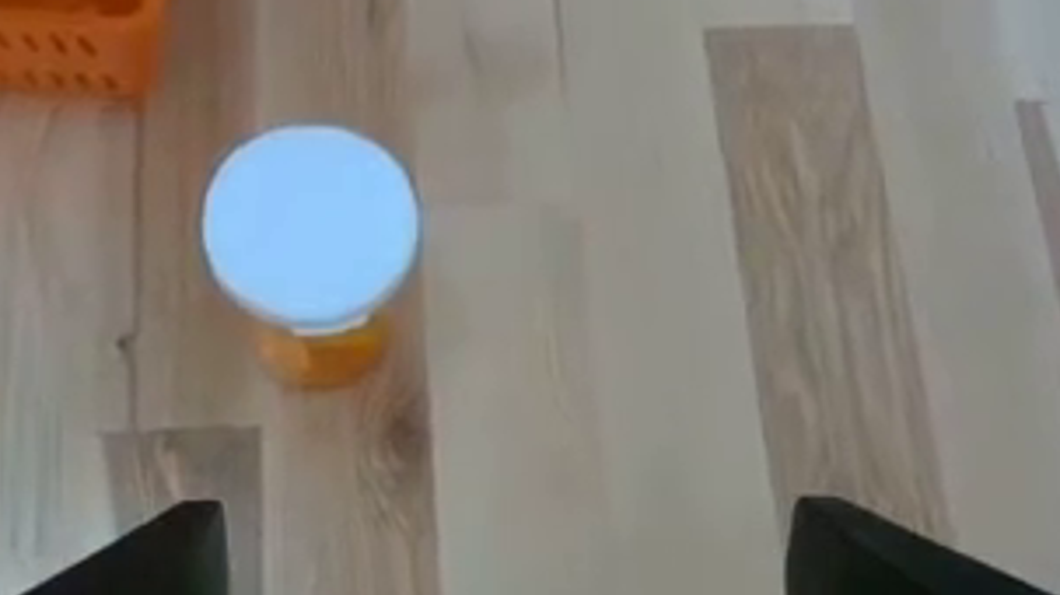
### camera to the white cap seen at (313, 197) distance pls
Measure in m. Number only.
0.240

### I'd like to know the width of the white cap seen at (313, 197). Measure in m. Number only.
0.045

